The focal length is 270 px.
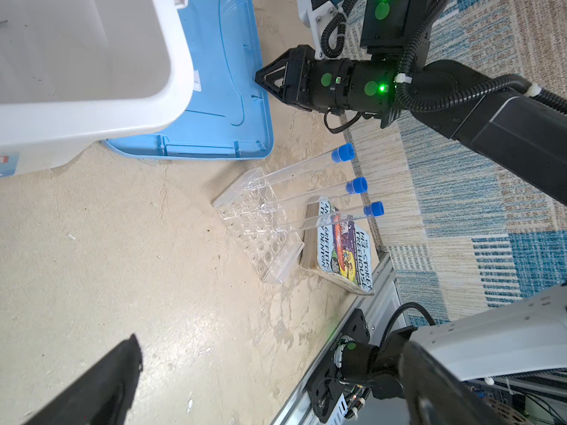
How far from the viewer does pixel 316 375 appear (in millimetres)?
435

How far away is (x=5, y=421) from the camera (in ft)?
0.616

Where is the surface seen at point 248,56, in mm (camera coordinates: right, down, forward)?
(-57, -229, 407)

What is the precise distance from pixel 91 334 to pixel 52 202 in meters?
0.113

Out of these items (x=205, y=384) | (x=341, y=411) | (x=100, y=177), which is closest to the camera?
(x=100, y=177)

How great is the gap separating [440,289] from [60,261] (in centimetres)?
73.8

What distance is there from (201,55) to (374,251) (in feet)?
1.747

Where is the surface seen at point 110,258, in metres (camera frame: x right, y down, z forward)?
(-0.165, 0.041, 0.247)

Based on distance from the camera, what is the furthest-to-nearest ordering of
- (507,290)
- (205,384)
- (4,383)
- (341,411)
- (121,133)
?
(507,290) > (341,411) > (205,384) > (4,383) > (121,133)

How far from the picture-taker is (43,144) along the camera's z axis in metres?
0.092

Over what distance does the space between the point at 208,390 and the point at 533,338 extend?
34.3 cm

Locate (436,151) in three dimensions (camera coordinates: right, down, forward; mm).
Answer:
(319, -121, 571)

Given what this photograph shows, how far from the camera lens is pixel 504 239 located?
553 mm

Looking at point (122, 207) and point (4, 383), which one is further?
point (122, 207)

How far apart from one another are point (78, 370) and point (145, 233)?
120 mm

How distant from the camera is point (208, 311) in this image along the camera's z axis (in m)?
0.316

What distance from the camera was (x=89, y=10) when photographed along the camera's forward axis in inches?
6.11

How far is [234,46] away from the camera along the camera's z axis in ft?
1.273

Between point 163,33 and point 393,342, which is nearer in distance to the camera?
point 163,33

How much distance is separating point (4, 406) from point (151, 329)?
10.8 centimetres

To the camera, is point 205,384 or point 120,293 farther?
point 205,384

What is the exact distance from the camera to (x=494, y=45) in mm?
467

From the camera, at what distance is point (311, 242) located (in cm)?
45.2
